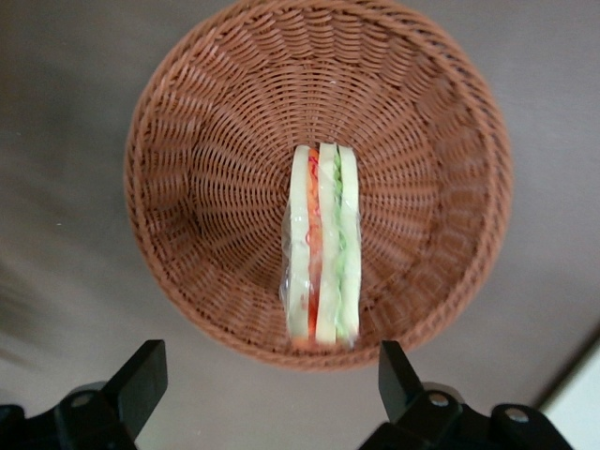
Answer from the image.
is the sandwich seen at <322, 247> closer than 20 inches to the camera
yep
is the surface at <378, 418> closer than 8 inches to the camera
nope
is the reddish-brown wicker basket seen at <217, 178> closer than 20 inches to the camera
yep
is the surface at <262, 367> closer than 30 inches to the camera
yep
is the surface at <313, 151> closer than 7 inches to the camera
nope
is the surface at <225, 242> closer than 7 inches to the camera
nope
